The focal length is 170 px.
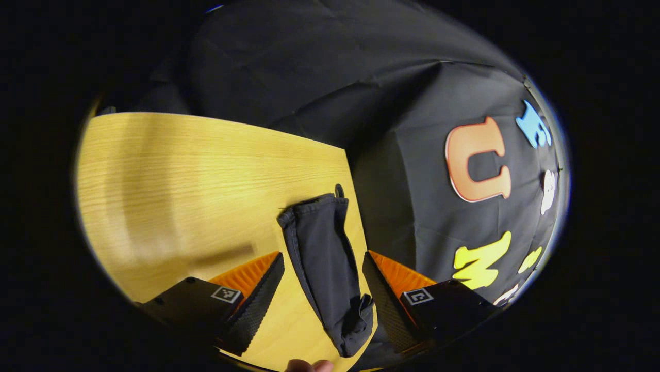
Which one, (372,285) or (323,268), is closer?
(372,285)

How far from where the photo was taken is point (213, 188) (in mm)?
136

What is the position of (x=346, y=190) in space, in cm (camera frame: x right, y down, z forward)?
(5.1, 0.3, 49.7)

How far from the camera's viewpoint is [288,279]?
19.9cm

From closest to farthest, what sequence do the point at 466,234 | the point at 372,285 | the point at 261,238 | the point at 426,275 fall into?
1. the point at 372,285
2. the point at 261,238
3. the point at 466,234
4. the point at 426,275

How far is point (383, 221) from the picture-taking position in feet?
1.733

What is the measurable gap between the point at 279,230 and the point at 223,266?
100 millimetres

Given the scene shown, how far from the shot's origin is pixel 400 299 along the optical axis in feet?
0.215

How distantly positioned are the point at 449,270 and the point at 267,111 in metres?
0.989

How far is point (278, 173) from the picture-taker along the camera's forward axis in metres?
0.235

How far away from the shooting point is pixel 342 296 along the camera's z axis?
29.5cm

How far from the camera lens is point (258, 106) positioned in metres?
0.504

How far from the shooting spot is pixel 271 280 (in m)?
0.101

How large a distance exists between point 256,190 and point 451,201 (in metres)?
0.550

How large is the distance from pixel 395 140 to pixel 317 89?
33.5cm

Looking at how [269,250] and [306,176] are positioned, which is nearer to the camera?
[269,250]

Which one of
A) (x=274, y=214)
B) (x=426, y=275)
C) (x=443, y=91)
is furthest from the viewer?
(x=426, y=275)

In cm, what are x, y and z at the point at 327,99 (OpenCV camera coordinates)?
(-0.6, -37.5, 52.8)

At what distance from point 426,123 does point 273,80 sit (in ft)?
1.734

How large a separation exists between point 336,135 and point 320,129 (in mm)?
70

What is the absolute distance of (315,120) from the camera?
594 millimetres

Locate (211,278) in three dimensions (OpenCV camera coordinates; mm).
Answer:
(-112, 95, 103)

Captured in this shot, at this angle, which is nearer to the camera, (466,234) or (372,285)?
(372,285)
